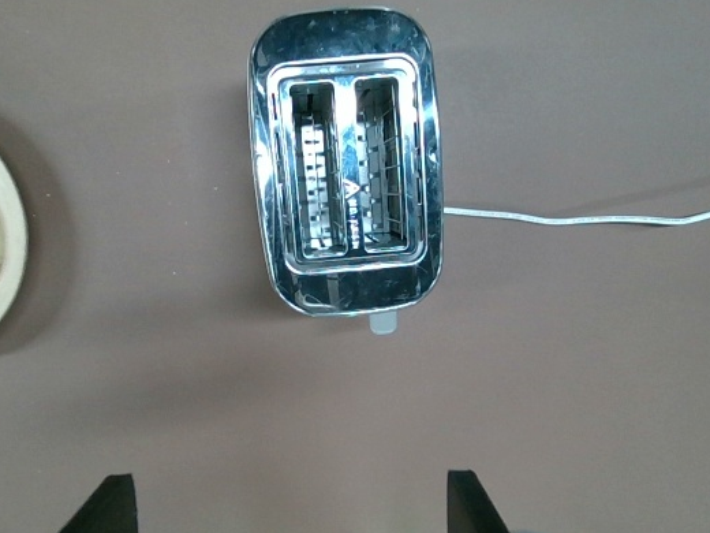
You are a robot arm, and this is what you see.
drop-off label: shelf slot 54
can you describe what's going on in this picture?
a shiny two-slot toaster sits on a plain grayish-brown surface, with a pale cord running off to the right. part of a round, cream-colored object shows at the left edge. two dark gripper fingers poke in from the bottom.
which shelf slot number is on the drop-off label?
slot 54
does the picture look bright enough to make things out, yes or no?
yes
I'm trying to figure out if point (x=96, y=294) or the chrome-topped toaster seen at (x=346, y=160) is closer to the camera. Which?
chrome-topped toaster seen at (x=346, y=160)
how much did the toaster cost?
i can't tell the toaster's price from a photo.
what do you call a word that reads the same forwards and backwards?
a palindrome
